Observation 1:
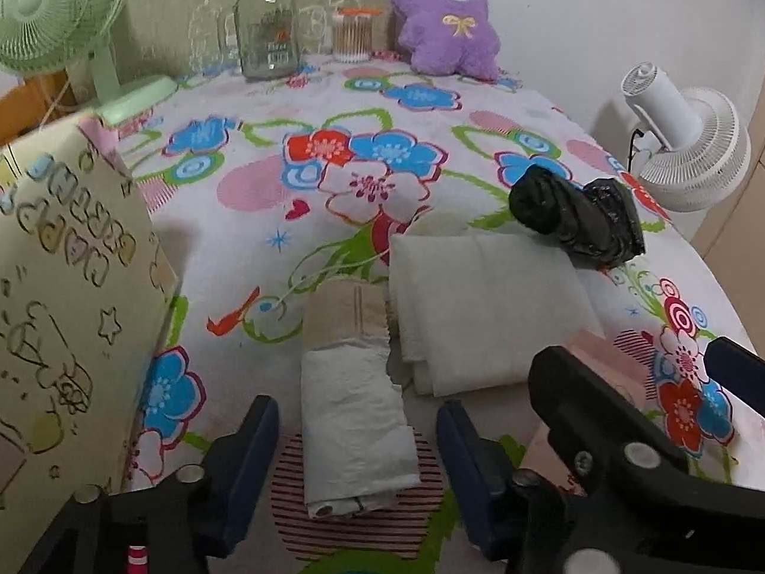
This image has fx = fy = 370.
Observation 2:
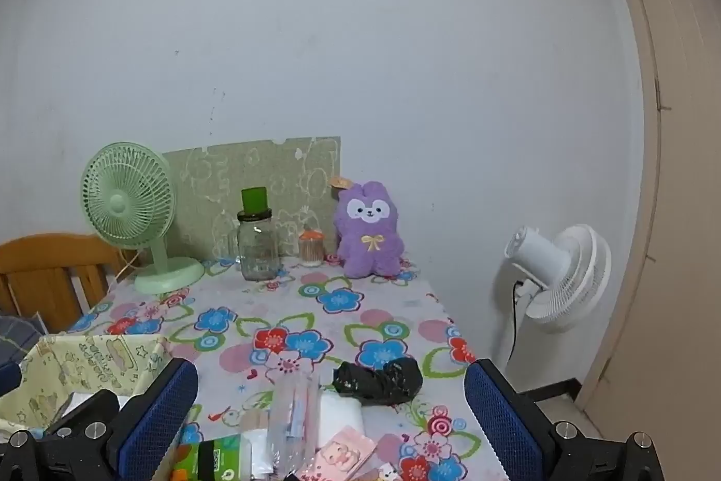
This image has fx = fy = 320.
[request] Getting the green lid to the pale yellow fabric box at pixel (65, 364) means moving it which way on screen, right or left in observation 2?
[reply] left
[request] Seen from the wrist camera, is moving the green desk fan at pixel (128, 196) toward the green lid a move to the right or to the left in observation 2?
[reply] right
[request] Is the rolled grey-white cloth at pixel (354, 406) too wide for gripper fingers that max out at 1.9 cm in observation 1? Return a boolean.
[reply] true
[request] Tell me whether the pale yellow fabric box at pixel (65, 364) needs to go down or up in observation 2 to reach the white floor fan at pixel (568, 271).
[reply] up
